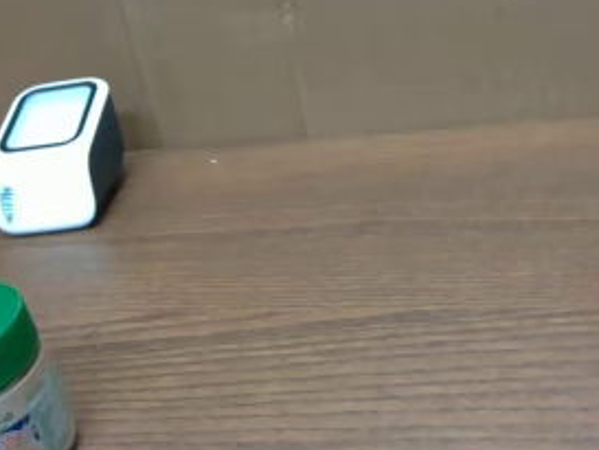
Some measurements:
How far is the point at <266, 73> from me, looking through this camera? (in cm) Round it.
Approx. 63 cm

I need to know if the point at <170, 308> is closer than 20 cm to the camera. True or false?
False

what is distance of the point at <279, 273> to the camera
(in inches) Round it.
Approx. 18 in

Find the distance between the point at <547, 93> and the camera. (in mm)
Approx. 586 mm

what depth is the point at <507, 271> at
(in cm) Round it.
Approx. 43 cm

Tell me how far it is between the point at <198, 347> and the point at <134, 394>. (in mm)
Approx. 44 mm

